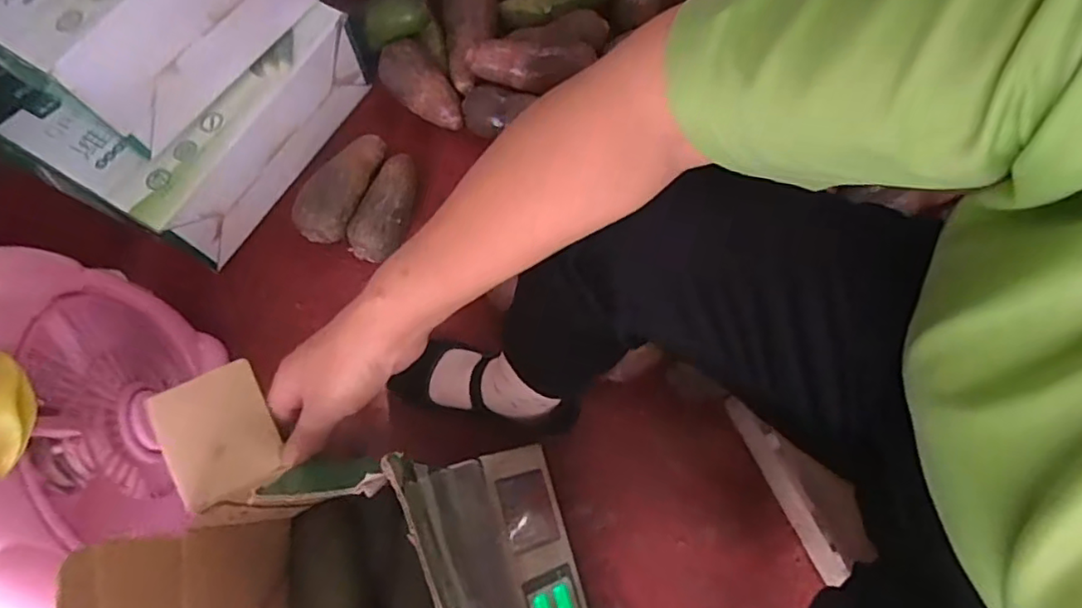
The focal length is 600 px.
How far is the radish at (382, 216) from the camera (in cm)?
77.7
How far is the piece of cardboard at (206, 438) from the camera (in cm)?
36.2
